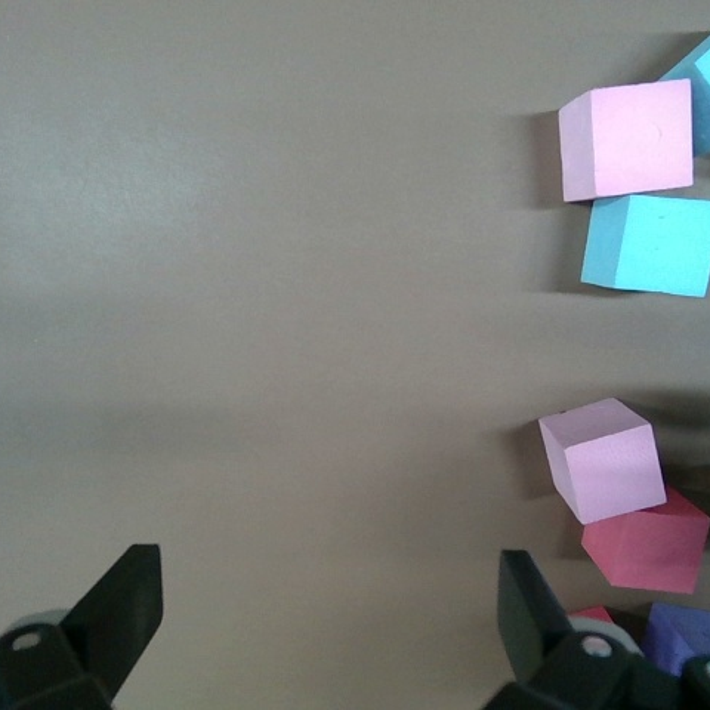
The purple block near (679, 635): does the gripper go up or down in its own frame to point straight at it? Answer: down
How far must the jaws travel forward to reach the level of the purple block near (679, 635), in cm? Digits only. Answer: 26.4
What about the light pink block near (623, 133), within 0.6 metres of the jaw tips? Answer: Yep
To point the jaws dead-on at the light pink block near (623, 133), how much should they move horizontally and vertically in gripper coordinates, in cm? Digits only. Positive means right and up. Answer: (16.5, 18.3)
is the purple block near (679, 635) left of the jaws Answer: Nope
